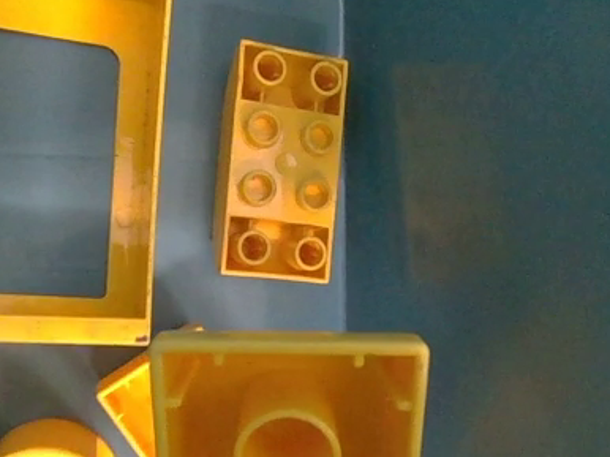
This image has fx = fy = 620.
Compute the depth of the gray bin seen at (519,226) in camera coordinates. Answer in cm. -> 11.7 cm
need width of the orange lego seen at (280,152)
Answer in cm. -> 3.4 cm
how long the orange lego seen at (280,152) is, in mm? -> 63 mm
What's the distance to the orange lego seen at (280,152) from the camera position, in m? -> 0.170 m
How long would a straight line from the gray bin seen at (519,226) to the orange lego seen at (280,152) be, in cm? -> 7.4 cm
